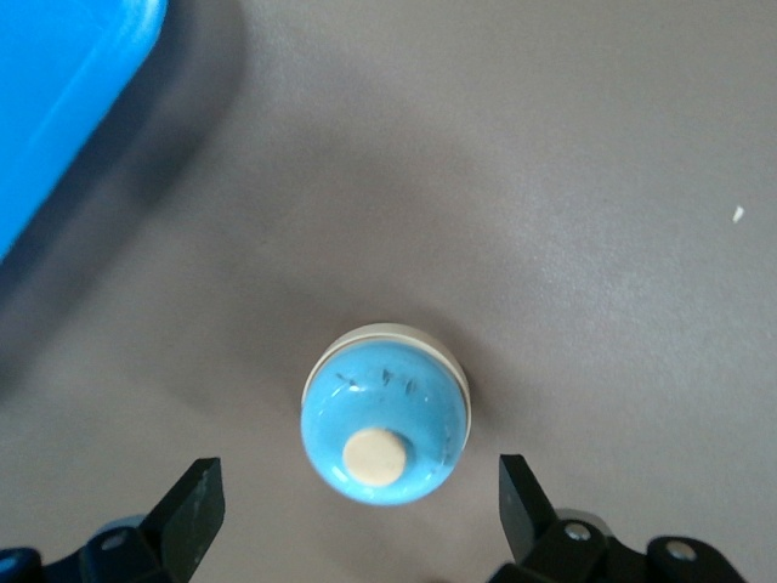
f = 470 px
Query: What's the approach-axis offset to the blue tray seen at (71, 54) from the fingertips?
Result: Roughly 2.6 cm ahead of the tips.
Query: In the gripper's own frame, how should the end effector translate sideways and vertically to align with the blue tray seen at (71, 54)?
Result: Shift 10.7 cm to the left and 14.6 cm up.
